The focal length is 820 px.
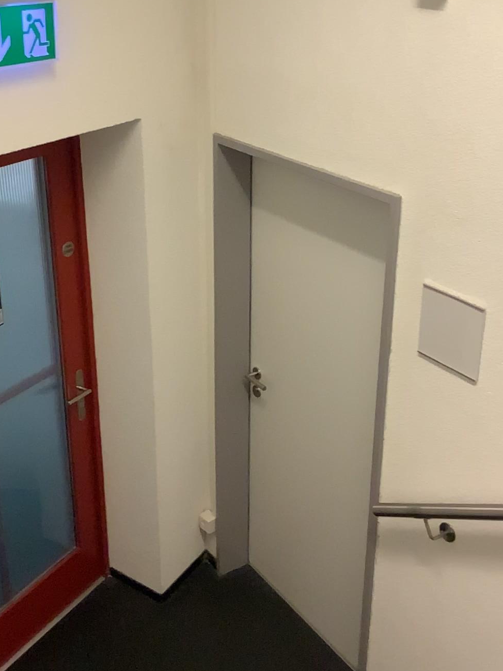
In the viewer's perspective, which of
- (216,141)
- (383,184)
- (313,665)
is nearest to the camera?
(383,184)

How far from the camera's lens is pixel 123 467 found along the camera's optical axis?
136 inches

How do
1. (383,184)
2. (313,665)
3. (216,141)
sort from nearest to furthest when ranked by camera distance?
(383,184)
(216,141)
(313,665)

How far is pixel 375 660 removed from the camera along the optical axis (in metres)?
2.97

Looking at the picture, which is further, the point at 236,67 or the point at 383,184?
the point at 236,67

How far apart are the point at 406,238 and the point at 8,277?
1759 mm

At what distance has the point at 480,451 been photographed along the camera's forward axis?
2.28 m

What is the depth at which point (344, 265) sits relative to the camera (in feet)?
9.03

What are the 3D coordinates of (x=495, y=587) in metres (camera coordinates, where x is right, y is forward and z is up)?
(0.68, 2.38, -0.70)

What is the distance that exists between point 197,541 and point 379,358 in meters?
1.59

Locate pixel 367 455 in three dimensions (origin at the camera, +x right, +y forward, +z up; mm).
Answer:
(400, 2874, -410)

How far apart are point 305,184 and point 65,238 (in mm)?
947

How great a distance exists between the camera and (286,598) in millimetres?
3666

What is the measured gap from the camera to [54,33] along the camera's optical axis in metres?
2.31

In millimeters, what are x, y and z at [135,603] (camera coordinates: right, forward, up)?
(-503, 3682, -1153)

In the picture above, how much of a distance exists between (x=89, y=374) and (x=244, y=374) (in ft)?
2.10

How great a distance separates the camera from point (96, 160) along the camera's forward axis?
9.77ft

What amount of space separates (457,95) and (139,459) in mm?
2010

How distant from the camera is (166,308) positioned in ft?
10.4

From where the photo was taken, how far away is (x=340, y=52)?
2.31 m

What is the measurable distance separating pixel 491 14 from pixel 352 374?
1.37m

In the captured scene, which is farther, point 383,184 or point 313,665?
point 313,665
